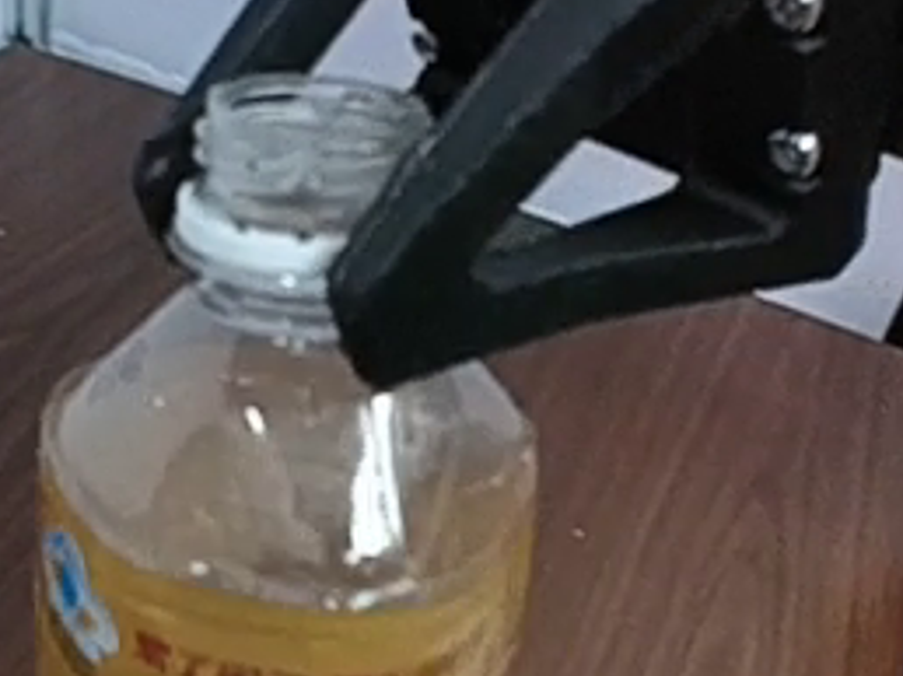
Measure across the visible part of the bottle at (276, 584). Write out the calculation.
Actual span ≈ 6.0 cm
Edges: (40, 584), (523, 584)
Apparent span = 523 - 40 = 483 px
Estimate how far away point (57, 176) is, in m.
0.724
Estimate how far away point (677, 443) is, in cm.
59.2
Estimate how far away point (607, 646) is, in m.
0.475
